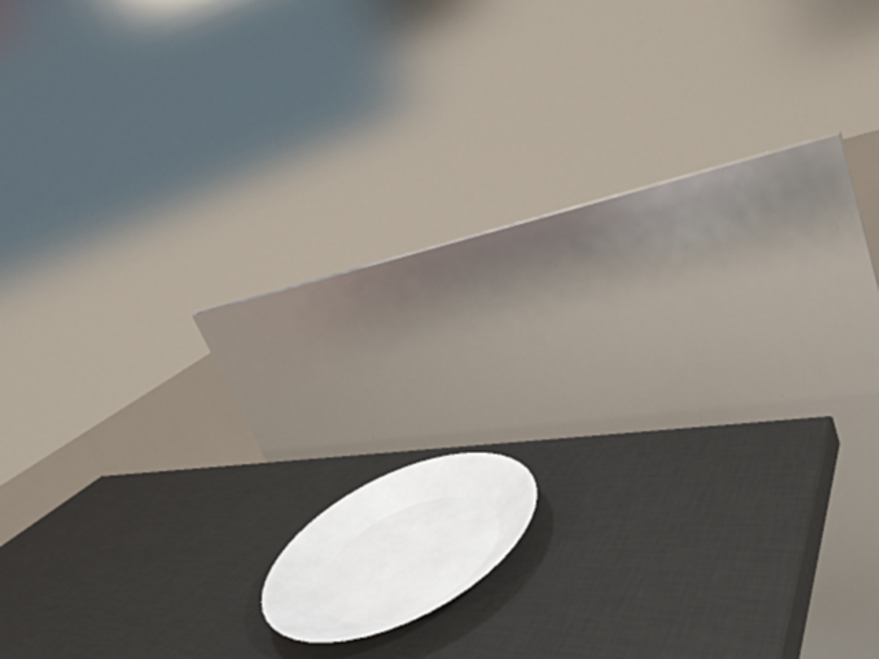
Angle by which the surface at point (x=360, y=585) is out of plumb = 90°
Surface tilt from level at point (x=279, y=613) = 30°
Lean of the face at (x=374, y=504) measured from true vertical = 61°
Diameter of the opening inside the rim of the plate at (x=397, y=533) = 252 mm
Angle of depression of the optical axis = 15°
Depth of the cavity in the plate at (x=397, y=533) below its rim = 22 mm
